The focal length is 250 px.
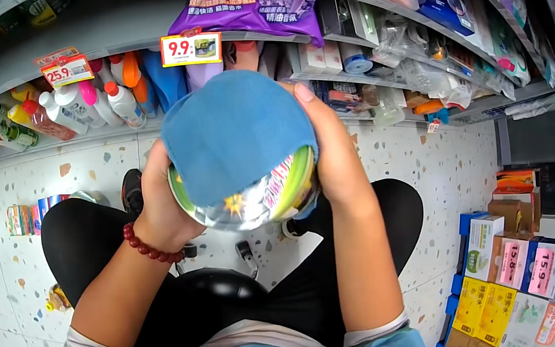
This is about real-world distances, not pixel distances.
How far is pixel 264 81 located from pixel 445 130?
1361 mm

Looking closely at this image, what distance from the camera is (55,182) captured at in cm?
60.9

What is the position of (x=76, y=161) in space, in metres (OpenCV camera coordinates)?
(-0.671, -0.057, 0.640)

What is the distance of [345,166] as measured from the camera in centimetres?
20.8

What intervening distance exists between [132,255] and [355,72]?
2.065 feet

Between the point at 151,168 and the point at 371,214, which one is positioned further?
the point at 371,214

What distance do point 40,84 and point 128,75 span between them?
0.324m

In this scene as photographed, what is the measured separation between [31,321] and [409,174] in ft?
5.771

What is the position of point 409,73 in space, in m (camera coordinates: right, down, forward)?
(0.351, -0.259, 0.540)

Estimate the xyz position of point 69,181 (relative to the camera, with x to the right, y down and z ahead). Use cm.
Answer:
(-70.3, 1.2, 62.8)

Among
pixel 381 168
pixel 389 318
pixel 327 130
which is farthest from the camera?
pixel 381 168

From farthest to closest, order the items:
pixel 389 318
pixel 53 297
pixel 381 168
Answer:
pixel 381 168 → pixel 53 297 → pixel 389 318

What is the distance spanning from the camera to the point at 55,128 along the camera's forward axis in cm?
47.2

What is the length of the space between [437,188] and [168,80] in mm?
1270

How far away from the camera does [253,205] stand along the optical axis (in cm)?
19.2

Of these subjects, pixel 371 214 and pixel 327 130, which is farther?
pixel 371 214

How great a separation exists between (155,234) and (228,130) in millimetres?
134

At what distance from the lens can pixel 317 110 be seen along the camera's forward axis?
19.2cm

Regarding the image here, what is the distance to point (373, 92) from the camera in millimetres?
791

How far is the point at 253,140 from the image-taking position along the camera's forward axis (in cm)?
19.3

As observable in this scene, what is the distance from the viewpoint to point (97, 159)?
672mm

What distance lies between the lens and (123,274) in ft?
0.703
